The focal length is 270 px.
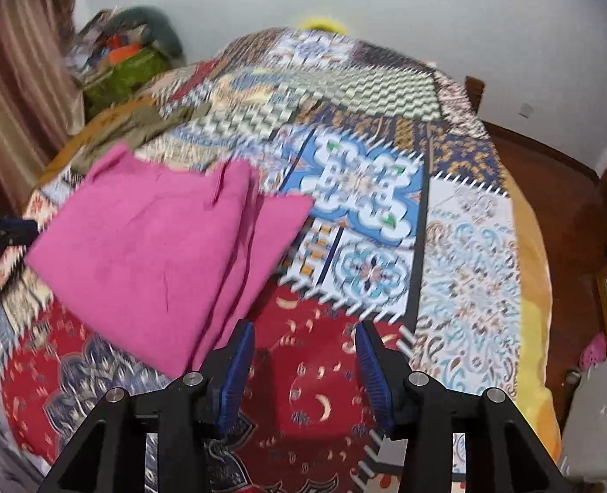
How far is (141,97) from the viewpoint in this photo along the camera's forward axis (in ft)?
2.609

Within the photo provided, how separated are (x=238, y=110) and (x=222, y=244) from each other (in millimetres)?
274

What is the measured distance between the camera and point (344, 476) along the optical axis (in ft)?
0.351

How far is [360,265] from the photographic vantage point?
20.6 centimetres

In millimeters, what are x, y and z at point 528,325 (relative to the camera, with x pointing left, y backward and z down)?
(-198, -167, 65)

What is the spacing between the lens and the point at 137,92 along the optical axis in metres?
0.875

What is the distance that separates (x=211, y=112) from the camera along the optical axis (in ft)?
1.335

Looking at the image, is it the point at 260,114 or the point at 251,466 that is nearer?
the point at 251,466

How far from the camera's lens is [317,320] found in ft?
0.565

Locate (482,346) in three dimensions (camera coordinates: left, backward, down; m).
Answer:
(-0.130, -0.153, 0.070)

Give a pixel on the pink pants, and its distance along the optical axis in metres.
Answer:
(159,252), 0.153 metres

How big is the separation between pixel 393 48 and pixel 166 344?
1.584m

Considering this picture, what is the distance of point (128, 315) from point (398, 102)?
458 millimetres

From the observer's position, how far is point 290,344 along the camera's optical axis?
15.5 centimetres

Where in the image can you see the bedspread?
(311, 388)

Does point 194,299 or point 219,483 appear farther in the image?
point 194,299

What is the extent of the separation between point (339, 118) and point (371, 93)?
12.7cm

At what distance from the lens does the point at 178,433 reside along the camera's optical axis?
51 mm

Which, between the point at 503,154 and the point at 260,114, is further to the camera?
the point at 503,154
